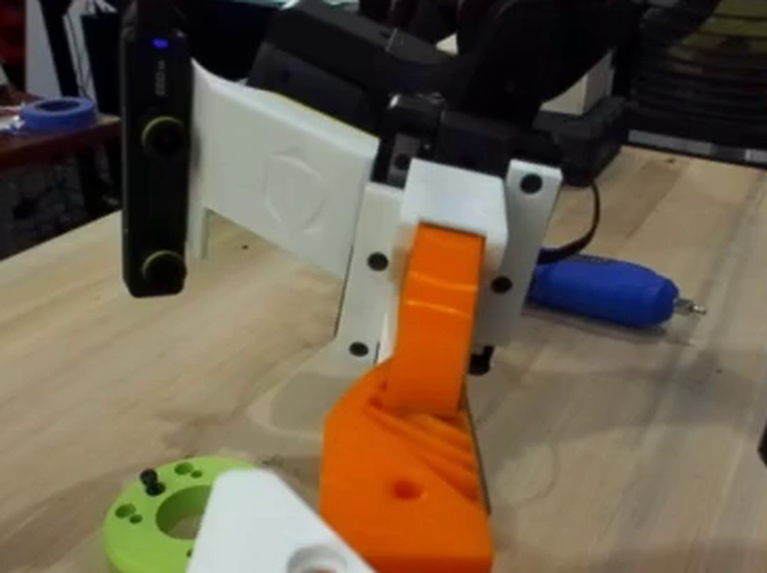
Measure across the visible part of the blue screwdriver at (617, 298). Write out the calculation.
Actual span ≈ 4.4 cm
Endpoints: (611, 322), (626, 263)
Span in pixels = √((626 − 611)² + (322 − 263)²) = 61 px
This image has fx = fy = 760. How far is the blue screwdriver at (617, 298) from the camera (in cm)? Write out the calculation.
Depth = focal length × actual span ÷ span in pixels = 760 × 4.4 ÷ 61 = 54.8 cm
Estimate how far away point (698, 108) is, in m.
1.404
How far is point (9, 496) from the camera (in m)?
0.410
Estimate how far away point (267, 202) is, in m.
0.324
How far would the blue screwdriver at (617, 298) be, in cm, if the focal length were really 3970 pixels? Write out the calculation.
Depth = focal length × actual span ÷ span in pixels = 3970 × 4.4 ÷ 61 = 286.4 cm
